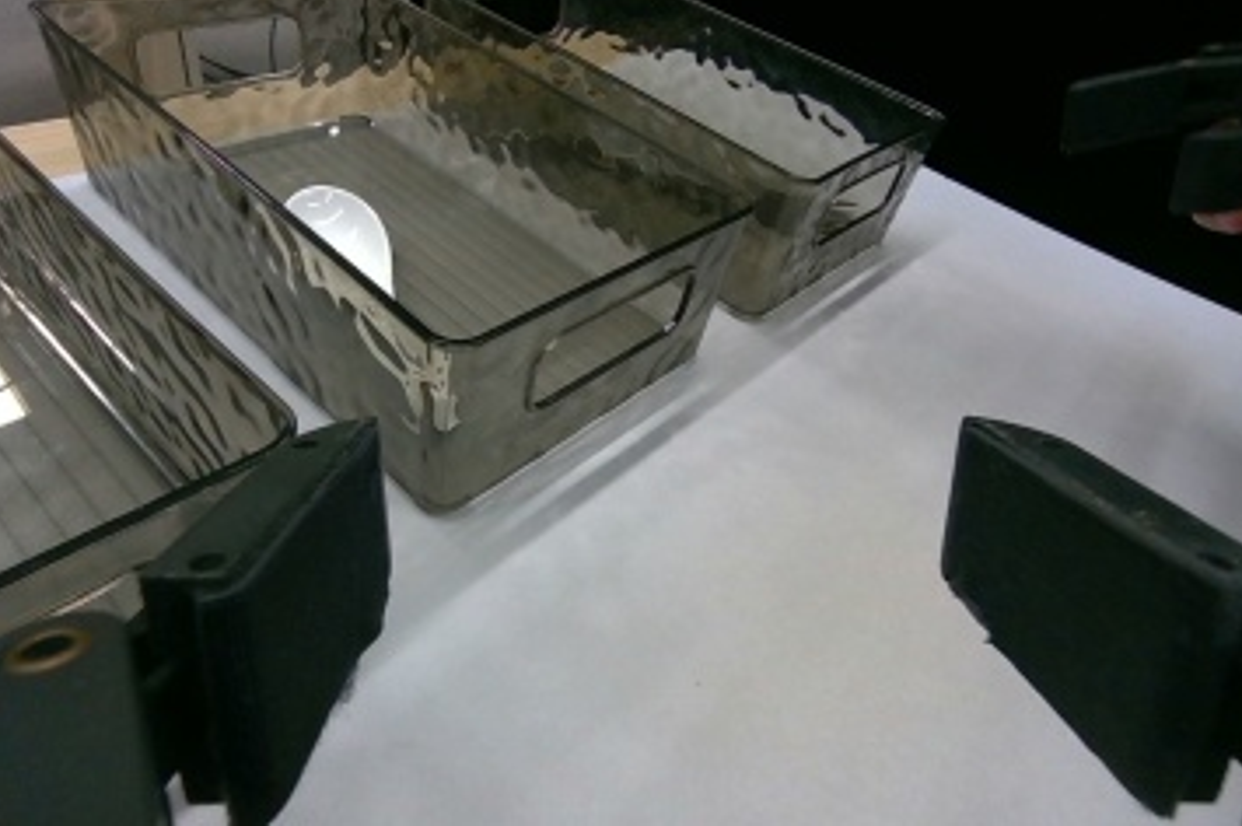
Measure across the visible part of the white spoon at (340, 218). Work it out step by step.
Actual size ≈ 4.8 cm
Opposite edges: (304, 187), (389, 259)
Size in the image = √((389 − 304)² + (259 − 187)²) = 111 px
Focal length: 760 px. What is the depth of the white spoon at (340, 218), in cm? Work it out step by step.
Distance = focal length × actual size / size in the image = 760 × 4.8 / 111 = 32.9 cm
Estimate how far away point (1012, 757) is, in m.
0.23
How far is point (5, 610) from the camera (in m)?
0.14
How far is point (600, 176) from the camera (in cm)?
33.6
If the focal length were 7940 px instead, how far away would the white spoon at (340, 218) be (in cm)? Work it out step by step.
Distance = focal length × actual size / size in the image = 7940 × 4.8 / 111 = 343.4 cm
